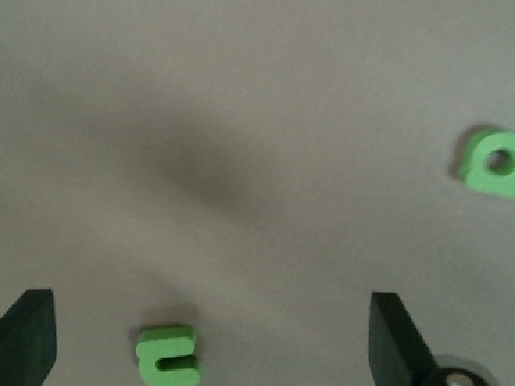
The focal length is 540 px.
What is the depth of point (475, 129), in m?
0.206
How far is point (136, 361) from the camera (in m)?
0.226
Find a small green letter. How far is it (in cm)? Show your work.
Pixel: (508, 177)
Opposite edges: (500, 194), (514, 133)
Apparent size = √((514 − 500)² + (194 − 133)²) = 63 px
Physical size ≈ 2.4 cm
Distance = focal length × physical size / apparent size = 540 × 2.4 / 63 = 20.6 cm
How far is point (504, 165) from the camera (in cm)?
20.6
